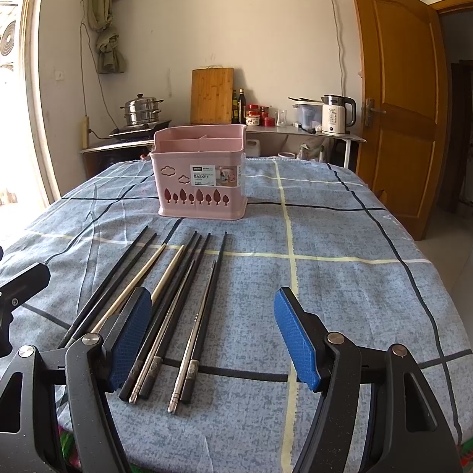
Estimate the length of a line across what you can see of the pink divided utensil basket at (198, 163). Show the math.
Real span ≈ 14.1 cm
Opposite edges: (154, 173), (244, 172)
Span in the image = √((244 - 154)² + (173 - 172)²) = 90 px
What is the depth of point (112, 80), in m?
1.527
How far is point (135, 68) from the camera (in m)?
1.468
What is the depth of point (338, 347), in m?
0.066
